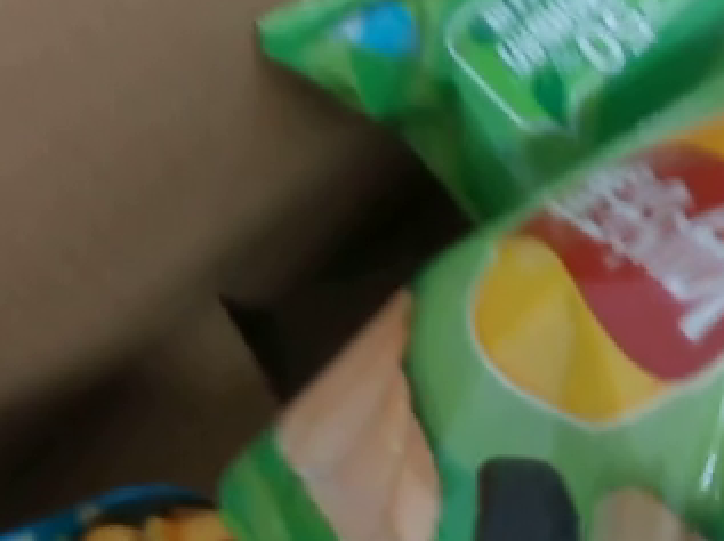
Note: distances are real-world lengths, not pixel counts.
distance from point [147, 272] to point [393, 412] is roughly 11.5 centimeters
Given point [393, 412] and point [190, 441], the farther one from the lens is point [190, 441].
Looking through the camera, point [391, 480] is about 22.6 centimeters away.
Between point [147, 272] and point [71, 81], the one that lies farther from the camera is point [147, 272].
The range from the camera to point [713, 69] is 25.0 centimeters.
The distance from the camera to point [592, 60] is 25.6 centimeters.
